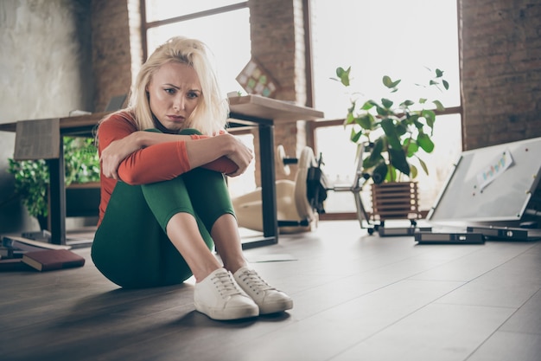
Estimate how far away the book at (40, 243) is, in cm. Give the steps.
Edge pixels: (2, 239), (70, 247)
Actual size ≈ 37.5 cm
Size in pixels = √((70 − 2)² + (247 − 239)²) = 68 px
Focal length ≈ 590 px
Depth = focal length × actual size ÷ size in pixels = 590 × 37.5 ÷ 68 = 325.4 cm
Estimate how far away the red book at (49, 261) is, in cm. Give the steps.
Edge pixels: (23, 262), (82, 257)
Actual size ≈ 25.8 cm
Size in pixels = √((82 − 23)² + (262 − 257)²) = 59 px
Depth = focal length × actual size ÷ size in pixels = 590 × 25.8 ÷ 59 = 258.0 cm
